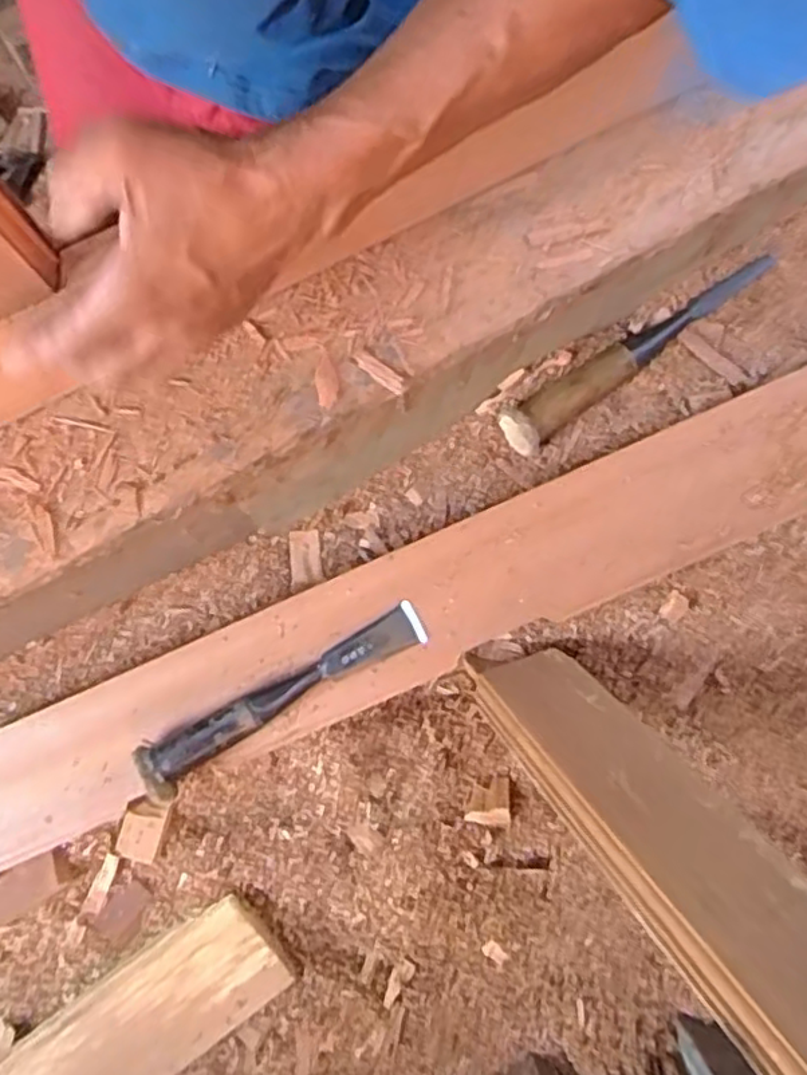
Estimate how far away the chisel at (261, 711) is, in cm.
62.3
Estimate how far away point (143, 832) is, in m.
0.655
